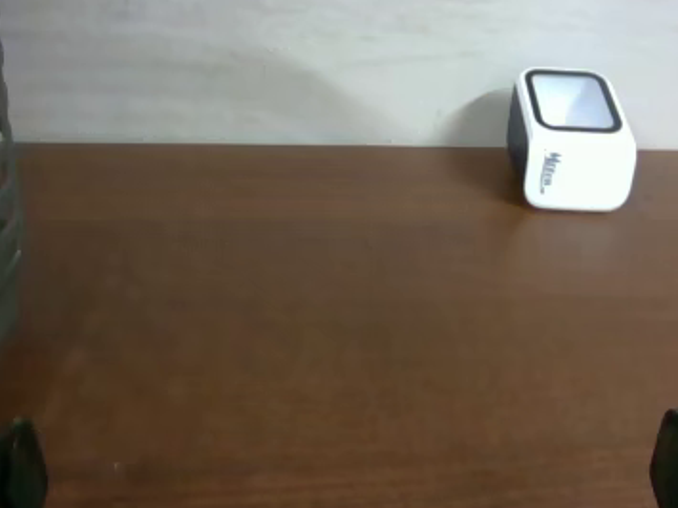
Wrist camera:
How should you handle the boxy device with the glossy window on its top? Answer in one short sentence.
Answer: Grip it gently by its sides and avoid touching or scratching the window.
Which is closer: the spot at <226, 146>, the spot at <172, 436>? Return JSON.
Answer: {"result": "spot at <172, 436>"}
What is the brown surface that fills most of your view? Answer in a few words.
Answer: A brown tabletop
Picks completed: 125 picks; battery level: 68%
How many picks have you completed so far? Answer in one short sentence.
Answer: I have completed 125 picks so far.
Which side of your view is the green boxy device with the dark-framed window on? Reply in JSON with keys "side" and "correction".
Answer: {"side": "right", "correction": "The boxy device is white, not green."}
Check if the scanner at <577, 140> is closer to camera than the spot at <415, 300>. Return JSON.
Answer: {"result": false}
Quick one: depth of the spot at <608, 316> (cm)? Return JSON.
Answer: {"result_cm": 39.8}
